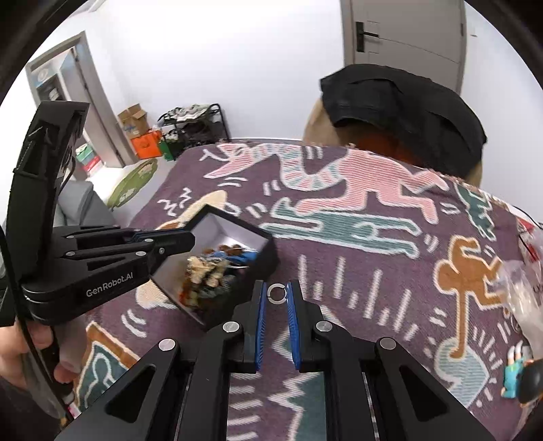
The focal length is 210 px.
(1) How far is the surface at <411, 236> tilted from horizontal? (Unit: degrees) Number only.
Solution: 0
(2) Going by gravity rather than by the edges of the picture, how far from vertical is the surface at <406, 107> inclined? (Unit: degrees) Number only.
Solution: 24
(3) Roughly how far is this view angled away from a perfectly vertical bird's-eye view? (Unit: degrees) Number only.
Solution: 41
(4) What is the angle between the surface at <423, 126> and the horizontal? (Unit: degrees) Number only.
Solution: 58
